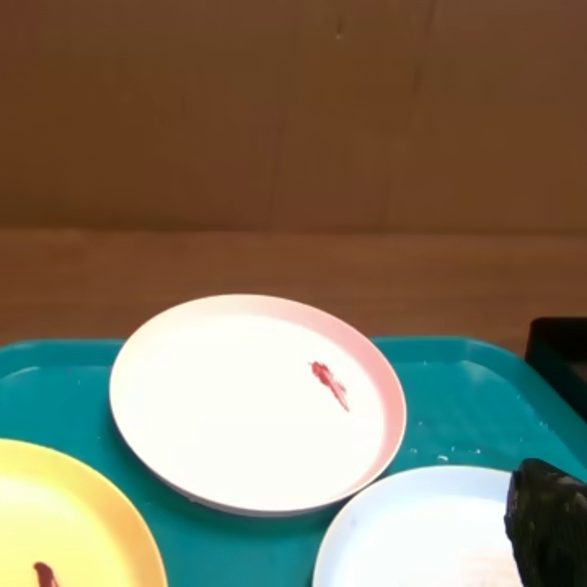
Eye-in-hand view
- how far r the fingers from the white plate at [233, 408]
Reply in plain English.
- Measured from the fingertips, the white plate is 25.2 cm away.
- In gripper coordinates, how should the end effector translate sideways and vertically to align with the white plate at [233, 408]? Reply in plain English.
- Aligning the claw with the white plate at [233, 408] in gripper coordinates takes 1.2 cm to the left and 14.5 cm down.
